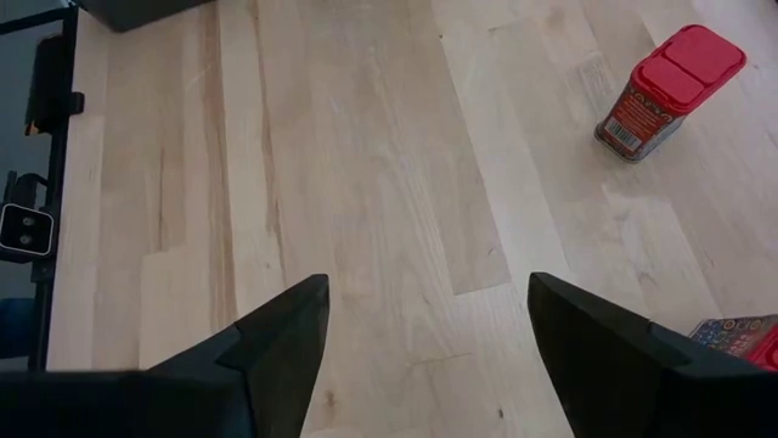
| side offset from the jaws to the red paprika tin @ <693, 65> | right by 196 mm |
| fingers to the red paprika tin @ <693, 65> forward along the gripper's axis | 188 mm |
| Wrist-cam up/down from the tool axis toward the red paprika tin @ <693, 65> | up |
